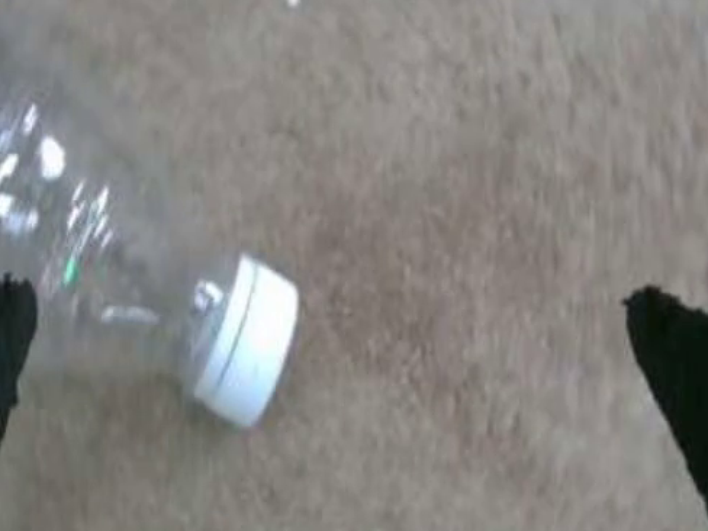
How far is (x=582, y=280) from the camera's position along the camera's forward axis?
0.232 metres

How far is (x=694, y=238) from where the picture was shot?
244 mm

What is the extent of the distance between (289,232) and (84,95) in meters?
0.068

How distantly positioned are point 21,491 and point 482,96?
166 millimetres

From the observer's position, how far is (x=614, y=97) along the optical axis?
0.246 metres

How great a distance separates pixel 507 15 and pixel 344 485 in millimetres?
127

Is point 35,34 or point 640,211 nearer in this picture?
point 35,34

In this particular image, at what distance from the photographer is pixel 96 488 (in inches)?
7.37

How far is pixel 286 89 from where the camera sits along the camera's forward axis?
219 mm

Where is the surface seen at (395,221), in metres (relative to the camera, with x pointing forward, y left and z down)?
(0.221, -0.012, -0.010)

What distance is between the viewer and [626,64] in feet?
0.817

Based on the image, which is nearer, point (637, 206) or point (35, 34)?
point (35, 34)

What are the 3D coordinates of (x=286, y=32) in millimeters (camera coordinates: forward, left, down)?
(223, 22, -55)

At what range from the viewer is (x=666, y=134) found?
0.815 ft

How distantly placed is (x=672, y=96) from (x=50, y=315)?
0.682ft

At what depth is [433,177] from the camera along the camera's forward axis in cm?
22.6

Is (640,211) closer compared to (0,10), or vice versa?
(0,10)

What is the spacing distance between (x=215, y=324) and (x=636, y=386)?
13.4cm

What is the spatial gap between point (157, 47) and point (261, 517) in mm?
110

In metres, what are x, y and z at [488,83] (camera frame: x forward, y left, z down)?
(0.236, -0.042, -0.044)

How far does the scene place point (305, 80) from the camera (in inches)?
8.72
